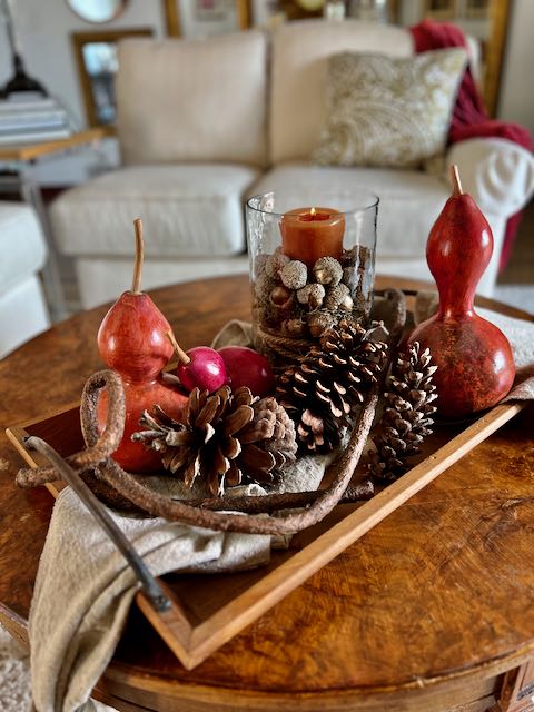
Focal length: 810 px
Between the wooden tray at <292, 567> and the red throw blanket at <472, 107>, the lens is nearest to the wooden tray.
Between pixel <453, 401> and the patterned throw pillow at <388, 108>, the lens is nearest to pixel <453, 401>.
The z-distance from the camera to pixel <288, 483> is 1021 mm.
